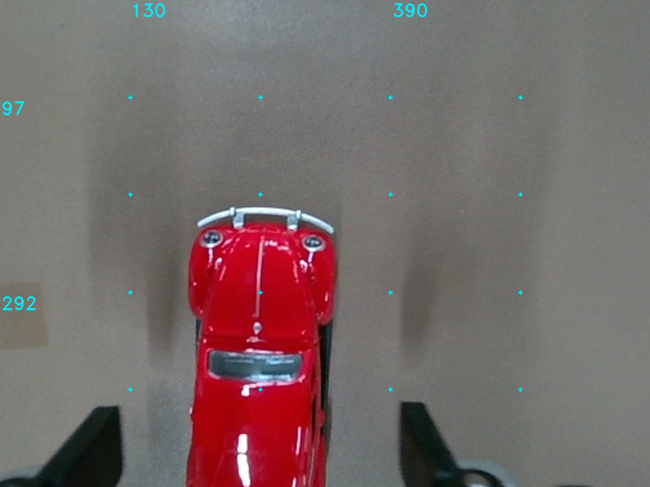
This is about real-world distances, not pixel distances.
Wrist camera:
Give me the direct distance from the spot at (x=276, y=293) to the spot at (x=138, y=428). 7.7 cm
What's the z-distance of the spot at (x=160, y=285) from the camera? 16.4 cm
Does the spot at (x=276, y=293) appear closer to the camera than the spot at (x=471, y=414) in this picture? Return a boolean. True
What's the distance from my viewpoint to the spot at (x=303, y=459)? 14.2 cm
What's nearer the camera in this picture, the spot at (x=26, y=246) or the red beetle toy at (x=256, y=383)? The red beetle toy at (x=256, y=383)
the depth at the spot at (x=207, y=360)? 14.0 cm
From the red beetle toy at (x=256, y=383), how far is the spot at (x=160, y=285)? 5.1 cm
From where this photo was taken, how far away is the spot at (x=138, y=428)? 17.1 cm
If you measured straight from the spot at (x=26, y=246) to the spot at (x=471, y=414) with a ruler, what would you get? 16.1 cm
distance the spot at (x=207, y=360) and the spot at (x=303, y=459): 3.9 cm
